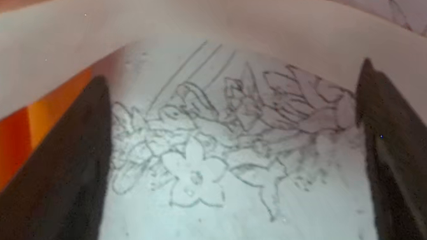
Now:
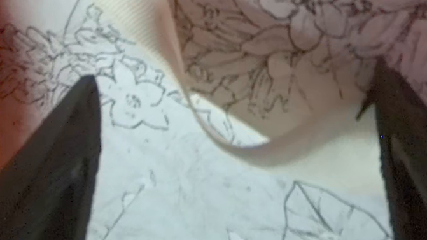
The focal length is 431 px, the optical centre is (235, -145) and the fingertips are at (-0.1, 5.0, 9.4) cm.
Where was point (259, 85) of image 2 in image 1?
[306, 159]
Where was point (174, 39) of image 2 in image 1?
[246, 117]
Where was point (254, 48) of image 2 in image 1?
[307, 126]
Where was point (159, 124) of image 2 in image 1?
[215, 201]
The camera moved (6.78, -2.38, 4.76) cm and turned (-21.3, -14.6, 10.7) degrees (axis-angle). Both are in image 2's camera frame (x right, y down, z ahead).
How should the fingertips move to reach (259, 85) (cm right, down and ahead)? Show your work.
In image 1: (306, 159)
Lens distortion: small
Corrected for the turn = (306, 159) rotated by (21.3, 14.6, -10.7) degrees = (443, -49)
Parallax in x = 443 - 259 = 184 px
Pixels from centre = 443 - 235 = 208 px
Depth = (focal length * move right - pixels from centre * move ahead) / parallax = (431 * 6.78 - 208 * 4.76) / 184 = (2922.18 - 990.08) / 184 = 1932.1 / 184 = 10.5 cm
Right of the camera: about 0.6 cm
Down from the camera: about 5.3 cm
Offset = (right, down, depth) - fingertips = (0.6, 5.3, 10.5) - (-0.1, 5.0, 9.4) = (0.7, 0.3, 1.1) cm
Between the fingers? maybe
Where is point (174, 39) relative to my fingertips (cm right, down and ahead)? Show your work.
In image 1: (246, 117)
Lens distortion: small
Corrected for the turn = (246, 117) rotated by (21.3, 14.6, -10.7) degrees = (381, -77)
Parallax in x = 381 - 174 = 207 px
Pixels from centre = 381 - 235 = 146 px
Depth = (focal length * move right - pixels from centre * move ahead) / parallax = (431 * 6.78 - 146 * 4.76) / 207 = (2922.18 - 694.96) / 207 = 2227.22 / 207 = 10.8 cm
Right of the camera: about -1.5 cm
Down from the camera: about 4.3 cm
Offset = (right, down, depth) - fingertips = (-1.5, 4.3, 10.8) - (-0.1, 5.0, 9.4) = (-1.4, -0.7, 1.4) cm
Between the fingers? maybe
